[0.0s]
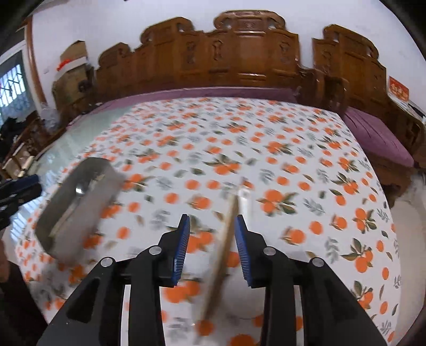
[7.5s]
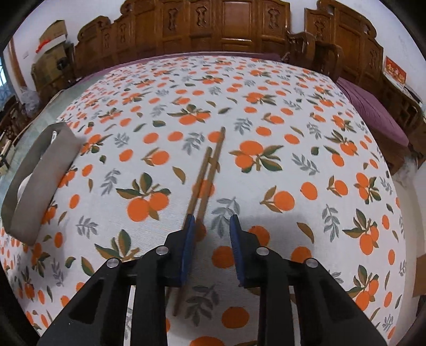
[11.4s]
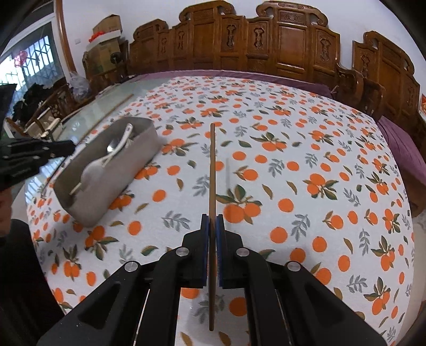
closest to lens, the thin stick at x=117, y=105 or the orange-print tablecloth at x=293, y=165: The orange-print tablecloth
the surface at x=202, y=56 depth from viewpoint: 109 centimetres
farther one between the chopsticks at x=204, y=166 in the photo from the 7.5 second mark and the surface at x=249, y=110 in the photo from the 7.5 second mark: The surface at x=249, y=110 in the photo from the 7.5 second mark
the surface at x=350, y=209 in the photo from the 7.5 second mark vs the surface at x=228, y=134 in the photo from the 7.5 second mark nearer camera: The surface at x=350, y=209 in the photo from the 7.5 second mark
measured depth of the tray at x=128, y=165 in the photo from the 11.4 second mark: 23 centimetres
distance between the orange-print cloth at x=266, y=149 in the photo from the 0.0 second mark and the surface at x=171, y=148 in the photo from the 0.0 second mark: 20 centimetres
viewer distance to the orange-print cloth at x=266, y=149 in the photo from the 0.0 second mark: 32 centimetres
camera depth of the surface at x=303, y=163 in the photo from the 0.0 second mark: 28 centimetres
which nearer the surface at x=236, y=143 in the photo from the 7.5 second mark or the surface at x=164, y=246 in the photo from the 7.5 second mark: The surface at x=164, y=246 in the photo from the 7.5 second mark
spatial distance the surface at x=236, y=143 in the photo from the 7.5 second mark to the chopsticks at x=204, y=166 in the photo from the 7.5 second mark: 5 centimetres
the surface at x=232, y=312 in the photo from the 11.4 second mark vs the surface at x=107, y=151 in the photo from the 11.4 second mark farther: The surface at x=107, y=151 in the photo from the 11.4 second mark
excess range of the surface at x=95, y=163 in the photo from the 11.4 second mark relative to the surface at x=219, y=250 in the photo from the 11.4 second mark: 14 centimetres
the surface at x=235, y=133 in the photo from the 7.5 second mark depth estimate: 20 centimetres
